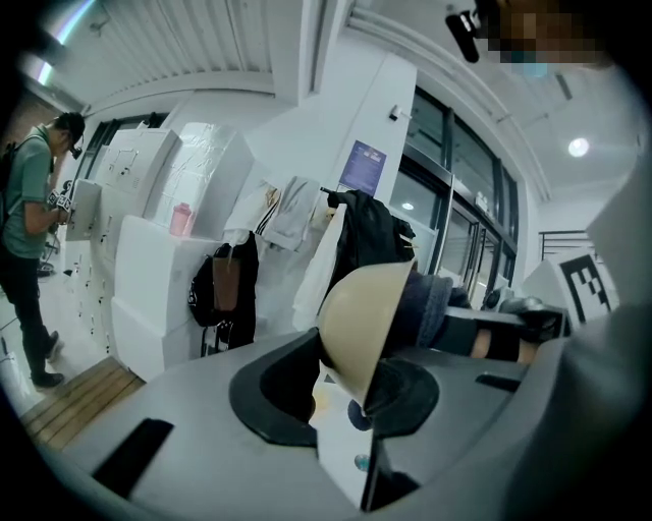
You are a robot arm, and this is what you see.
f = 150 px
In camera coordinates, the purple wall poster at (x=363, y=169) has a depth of 110.4 centimetres.
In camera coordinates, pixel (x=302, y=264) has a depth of 107.1 centimetres.
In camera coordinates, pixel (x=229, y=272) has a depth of 69.7 centimetres.
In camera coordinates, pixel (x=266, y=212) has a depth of 72.7 centimetres.
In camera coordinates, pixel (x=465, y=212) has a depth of 173.2 centimetres.
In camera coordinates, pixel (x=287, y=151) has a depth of 100.4 centimetres.
